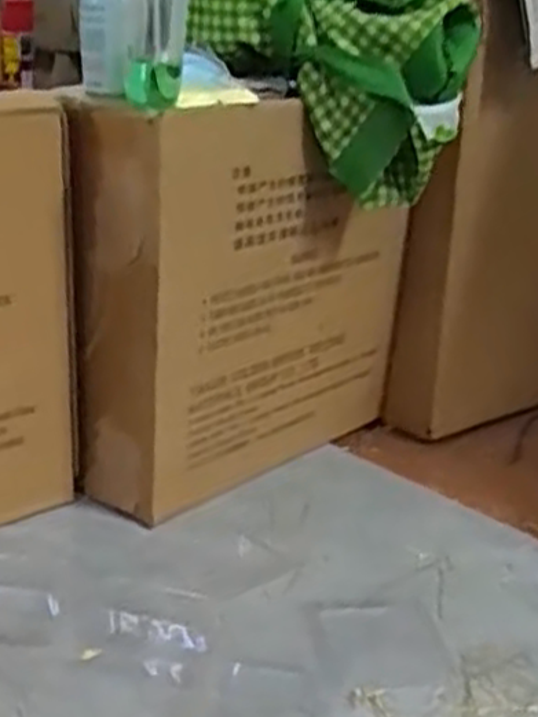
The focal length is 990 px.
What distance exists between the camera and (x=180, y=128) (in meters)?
0.587

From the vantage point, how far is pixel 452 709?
0.523 m

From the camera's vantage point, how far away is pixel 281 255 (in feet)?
2.291

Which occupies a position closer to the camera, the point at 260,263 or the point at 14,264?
the point at 14,264

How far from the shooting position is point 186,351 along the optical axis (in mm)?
648

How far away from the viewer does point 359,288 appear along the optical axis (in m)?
0.791

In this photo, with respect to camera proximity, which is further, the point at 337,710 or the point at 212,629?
the point at 212,629

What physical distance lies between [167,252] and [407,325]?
0.307 metres

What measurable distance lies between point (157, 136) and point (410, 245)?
1.031 ft

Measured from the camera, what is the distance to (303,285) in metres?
0.730

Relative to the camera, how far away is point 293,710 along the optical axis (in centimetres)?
50.8

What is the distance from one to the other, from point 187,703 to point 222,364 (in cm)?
24.9

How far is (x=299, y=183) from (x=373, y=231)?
115mm

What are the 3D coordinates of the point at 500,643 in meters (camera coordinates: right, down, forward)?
(0.134, 0.166, 0.578)

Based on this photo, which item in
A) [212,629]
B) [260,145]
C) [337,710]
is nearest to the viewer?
[337,710]

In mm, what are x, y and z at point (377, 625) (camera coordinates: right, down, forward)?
(65, 160, 591)

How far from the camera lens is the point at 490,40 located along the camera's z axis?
2.499ft

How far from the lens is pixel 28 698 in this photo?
504mm

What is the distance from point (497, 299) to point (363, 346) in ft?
0.445

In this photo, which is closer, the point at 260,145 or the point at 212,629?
the point at 212,629

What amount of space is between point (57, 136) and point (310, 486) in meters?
0.322

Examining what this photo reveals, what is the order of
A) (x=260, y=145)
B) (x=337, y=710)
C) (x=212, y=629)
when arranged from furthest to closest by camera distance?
(x=260, y=145), (x=212, y=629), (x=337, y=710)

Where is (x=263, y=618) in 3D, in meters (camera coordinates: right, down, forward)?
(-0.004, 0.155, 0.584)
